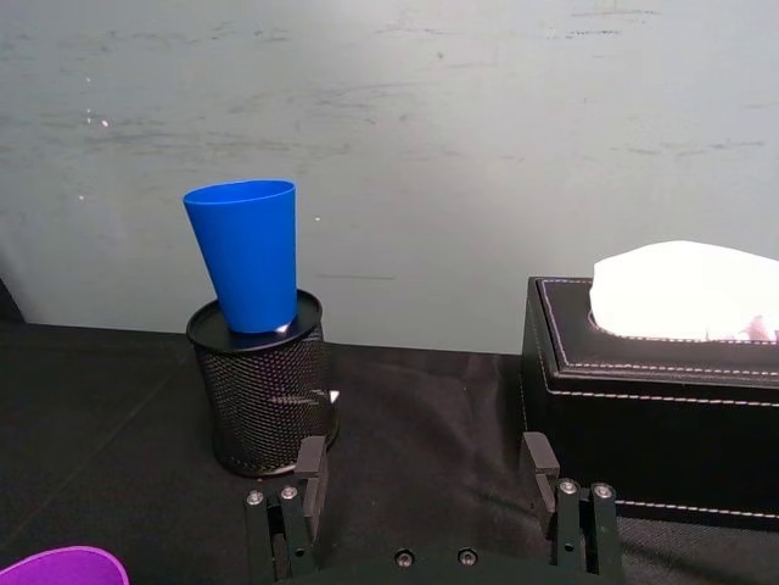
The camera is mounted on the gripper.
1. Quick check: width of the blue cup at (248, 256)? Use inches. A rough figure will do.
2 in wide.
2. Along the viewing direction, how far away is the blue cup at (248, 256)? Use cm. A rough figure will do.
Roughly 26 cm from the viewpoint.
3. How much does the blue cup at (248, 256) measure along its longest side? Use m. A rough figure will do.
Maybe 0.10 m.
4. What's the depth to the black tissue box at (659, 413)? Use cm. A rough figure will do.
Around 24 cm.
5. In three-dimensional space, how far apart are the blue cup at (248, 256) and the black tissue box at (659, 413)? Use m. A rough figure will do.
Looks like 0.23 m.
